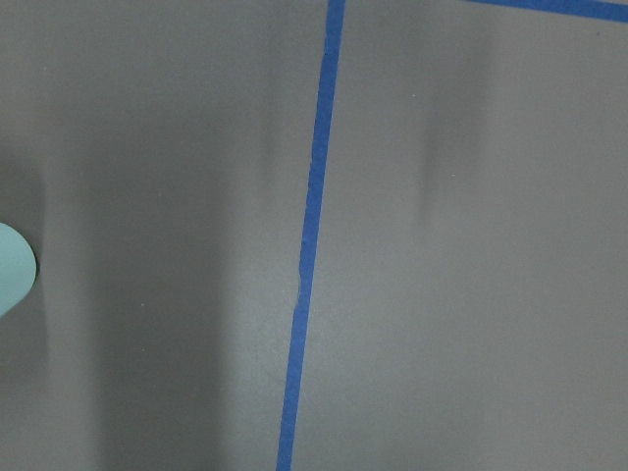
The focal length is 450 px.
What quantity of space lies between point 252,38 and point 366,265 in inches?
6.15

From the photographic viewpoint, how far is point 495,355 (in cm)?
30.7

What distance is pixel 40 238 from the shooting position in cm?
28.5

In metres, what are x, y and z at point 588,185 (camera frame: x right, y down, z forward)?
(0.176, -0.031, 0.290)

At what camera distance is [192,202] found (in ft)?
0.934

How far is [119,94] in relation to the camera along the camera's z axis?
10.73 inches

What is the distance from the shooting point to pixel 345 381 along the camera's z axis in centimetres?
30.8

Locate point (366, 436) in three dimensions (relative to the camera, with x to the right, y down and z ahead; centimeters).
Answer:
(3.6, 14.1, 31.4)

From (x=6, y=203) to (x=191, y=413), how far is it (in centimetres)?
18.0

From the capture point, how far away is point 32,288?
0.291 m

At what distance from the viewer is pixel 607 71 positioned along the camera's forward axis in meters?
0.278

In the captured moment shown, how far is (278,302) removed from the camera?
29.8 cm

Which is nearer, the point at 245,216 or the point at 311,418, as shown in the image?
the point at 245,216

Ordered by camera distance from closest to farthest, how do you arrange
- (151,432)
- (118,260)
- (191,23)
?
(191,23)
(118,260)
(151,432)

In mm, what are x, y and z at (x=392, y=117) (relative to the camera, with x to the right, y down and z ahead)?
(49, -72, 280)

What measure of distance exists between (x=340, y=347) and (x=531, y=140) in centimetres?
18.1

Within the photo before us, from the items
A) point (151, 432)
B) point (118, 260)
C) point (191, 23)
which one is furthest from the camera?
point (151, 432)

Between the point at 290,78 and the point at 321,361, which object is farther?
the point at 321,361

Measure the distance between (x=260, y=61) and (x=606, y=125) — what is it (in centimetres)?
22.0

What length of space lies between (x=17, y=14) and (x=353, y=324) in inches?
10.95

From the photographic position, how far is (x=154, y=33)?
0.267 meters

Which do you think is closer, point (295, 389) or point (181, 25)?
point (181, 25)

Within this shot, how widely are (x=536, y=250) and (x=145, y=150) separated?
25.7cm
